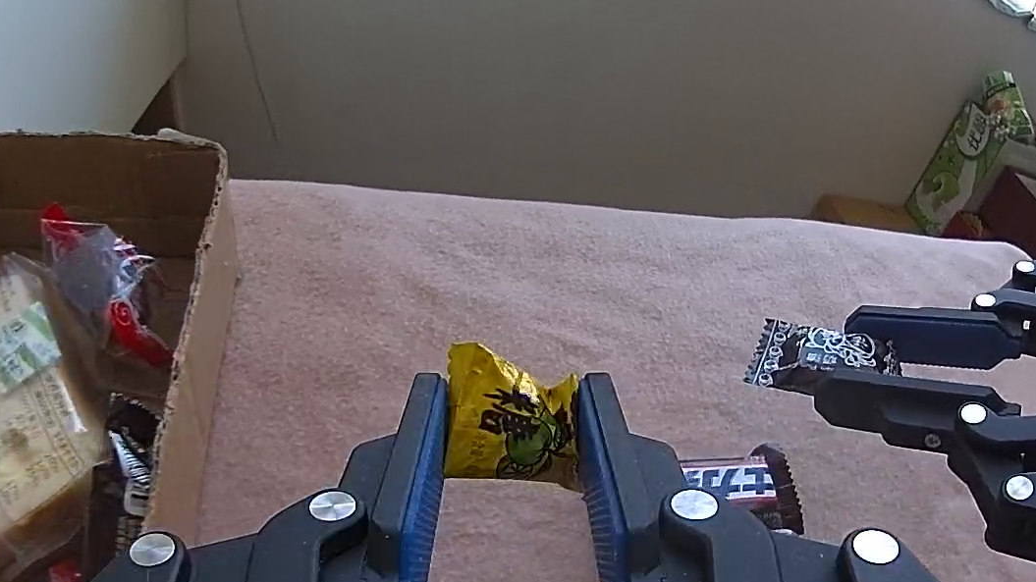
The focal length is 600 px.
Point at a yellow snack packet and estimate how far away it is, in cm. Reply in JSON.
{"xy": [510, 417], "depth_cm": 11.5}
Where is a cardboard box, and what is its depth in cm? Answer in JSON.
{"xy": [200, 271], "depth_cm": 16.6}
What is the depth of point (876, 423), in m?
0.136
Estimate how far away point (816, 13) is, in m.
0.684
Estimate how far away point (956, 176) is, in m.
0.830
